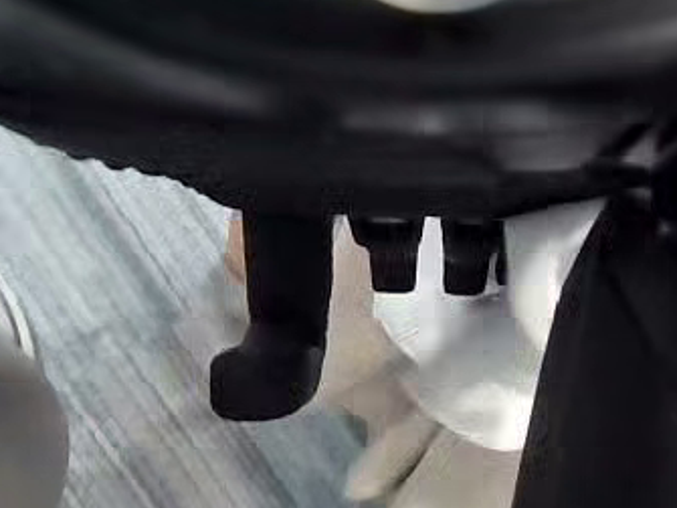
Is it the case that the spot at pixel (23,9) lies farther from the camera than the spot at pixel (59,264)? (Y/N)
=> N
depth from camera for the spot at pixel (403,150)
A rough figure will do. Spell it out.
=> Six centimetres
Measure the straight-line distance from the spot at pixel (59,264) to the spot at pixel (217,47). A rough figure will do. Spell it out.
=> Fifty-three centimetres
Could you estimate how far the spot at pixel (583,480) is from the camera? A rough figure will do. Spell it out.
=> Five centimetres
